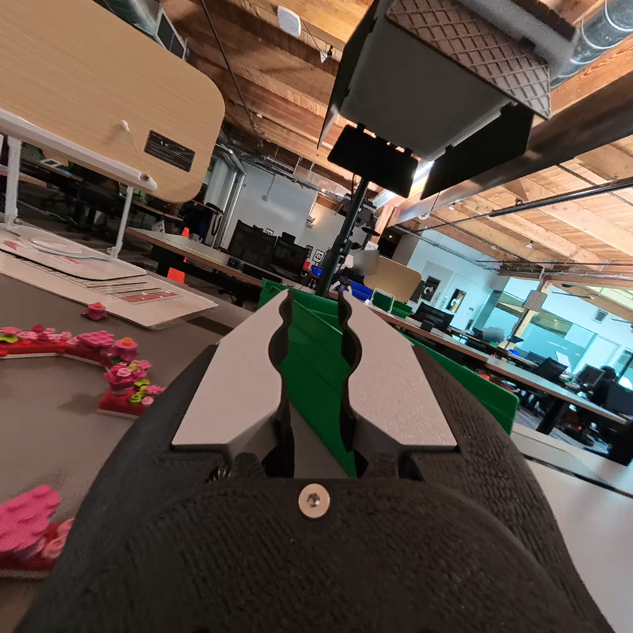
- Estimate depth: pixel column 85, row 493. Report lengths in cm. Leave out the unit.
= 13.7
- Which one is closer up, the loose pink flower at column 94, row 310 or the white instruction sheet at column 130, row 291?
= loose pink flower
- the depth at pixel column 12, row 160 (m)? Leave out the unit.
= 0.391
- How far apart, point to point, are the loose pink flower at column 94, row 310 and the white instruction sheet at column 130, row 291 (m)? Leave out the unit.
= 0.128
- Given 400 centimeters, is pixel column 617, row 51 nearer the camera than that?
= Yep
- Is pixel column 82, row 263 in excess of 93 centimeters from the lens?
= Nope
